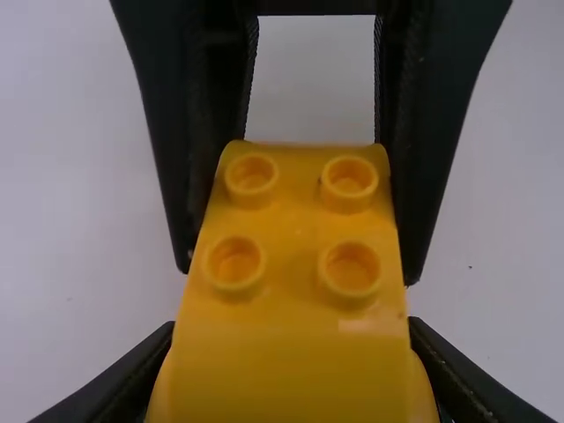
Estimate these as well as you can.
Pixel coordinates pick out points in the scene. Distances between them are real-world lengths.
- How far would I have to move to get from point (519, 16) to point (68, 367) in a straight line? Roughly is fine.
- 287 mm
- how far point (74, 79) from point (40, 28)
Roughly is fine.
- 62 mm
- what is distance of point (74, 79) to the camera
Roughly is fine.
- 174 mm
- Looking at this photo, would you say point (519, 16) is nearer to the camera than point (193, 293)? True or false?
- false
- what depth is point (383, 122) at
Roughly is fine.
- 85 mm
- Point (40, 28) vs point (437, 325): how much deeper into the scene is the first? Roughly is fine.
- 97 mm
